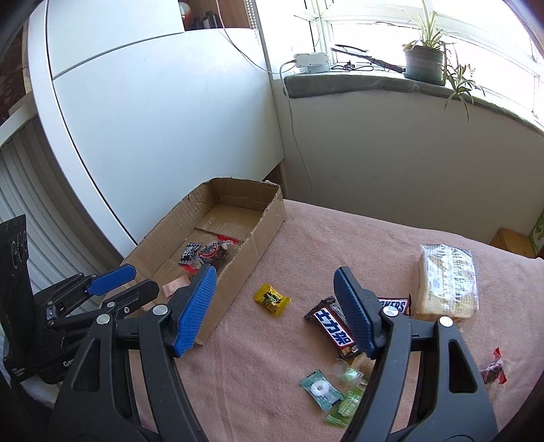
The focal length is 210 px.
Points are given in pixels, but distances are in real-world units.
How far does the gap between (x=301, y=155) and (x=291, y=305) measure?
2.028 feet

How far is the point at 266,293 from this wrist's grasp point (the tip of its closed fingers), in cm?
14.0

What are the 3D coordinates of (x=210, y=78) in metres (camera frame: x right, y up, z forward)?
(-0.154, 0.340, 0.426)

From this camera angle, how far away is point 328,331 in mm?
193

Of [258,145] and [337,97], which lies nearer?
[337,97]

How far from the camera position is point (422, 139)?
48.4 centimetres

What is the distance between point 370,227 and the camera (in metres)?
0.31

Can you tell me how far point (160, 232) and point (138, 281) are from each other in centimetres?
9.4

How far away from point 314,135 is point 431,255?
572 mm

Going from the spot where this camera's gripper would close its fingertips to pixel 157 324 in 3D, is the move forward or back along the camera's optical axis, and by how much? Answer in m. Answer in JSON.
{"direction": "back", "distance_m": 0.066}

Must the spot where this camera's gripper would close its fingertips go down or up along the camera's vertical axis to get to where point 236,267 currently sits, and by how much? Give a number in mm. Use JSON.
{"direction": "down", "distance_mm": 26}

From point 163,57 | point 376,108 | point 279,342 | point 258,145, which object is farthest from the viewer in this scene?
point 258,145

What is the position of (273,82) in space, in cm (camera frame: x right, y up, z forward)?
(0.2, 46.0, 62.8)

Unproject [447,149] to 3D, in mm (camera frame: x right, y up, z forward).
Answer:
(533, 199, 451)

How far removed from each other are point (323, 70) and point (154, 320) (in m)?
0.81

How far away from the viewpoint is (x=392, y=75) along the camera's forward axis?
46.3cm

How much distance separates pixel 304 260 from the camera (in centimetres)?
29.0

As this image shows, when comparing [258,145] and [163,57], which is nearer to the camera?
[163,57]

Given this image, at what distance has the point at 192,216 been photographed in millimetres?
379

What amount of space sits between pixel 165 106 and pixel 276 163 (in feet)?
1.63

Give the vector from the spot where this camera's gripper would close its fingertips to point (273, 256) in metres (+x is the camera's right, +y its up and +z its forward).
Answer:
(0.000, -0.025, 0.177)

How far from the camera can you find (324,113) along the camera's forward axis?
609mm

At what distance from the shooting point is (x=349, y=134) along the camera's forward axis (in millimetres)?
609

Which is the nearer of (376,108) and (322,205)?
(376,108)

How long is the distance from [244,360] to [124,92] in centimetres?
46.2

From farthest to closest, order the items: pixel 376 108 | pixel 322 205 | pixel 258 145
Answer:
pixel 322 205, pixel 258 145, pixel 376 108

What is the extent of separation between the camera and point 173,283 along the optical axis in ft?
0.92
